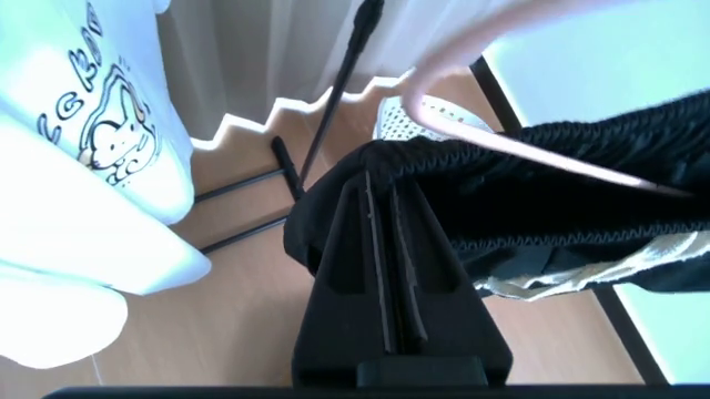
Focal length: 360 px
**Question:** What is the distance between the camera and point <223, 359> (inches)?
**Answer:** 42.9 in

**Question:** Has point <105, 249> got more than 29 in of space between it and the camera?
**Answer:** No

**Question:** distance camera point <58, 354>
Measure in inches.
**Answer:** 13.3 in

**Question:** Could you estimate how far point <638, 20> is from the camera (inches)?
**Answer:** 41.6 in

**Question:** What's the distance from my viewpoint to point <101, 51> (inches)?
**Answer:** 15.5 in

